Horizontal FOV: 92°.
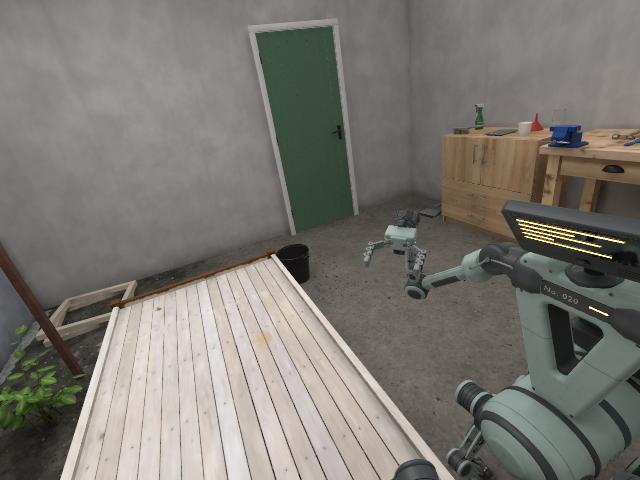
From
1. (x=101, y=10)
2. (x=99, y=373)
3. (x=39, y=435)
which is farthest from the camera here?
(x=101, y=10)

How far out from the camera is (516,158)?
234.3 centimetres

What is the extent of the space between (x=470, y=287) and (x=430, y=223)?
120.2cm

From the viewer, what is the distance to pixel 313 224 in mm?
3662

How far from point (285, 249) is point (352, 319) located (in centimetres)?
91.5

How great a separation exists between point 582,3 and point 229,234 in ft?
11.18

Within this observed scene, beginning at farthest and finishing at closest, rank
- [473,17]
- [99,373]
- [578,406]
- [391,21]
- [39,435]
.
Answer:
[391,21], [473,17], [39,435], [99,373], [578,406]

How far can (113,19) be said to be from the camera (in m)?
2.44

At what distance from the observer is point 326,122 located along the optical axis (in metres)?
3.33

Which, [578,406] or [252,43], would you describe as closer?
[578,406]

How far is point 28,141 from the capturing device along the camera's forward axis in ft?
8.10

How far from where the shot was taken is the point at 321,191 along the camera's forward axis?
11.699 feet

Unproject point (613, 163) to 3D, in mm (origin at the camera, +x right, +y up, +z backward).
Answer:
(1642, 428, -1732)

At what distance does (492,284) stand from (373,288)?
32.94 inches

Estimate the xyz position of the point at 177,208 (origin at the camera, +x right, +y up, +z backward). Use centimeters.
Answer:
(-142.0, 31.4, -308.4)

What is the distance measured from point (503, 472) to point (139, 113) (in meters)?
3.39

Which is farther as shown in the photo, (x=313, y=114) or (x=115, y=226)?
(x=313, y=114)

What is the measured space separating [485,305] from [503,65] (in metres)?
2.09

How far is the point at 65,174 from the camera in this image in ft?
8.64

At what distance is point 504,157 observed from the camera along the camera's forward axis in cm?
242.7

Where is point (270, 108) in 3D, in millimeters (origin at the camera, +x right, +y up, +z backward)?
(-487, 1293, -3043)

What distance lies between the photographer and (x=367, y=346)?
1.85m

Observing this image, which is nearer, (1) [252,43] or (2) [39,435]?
(2) [39,435]
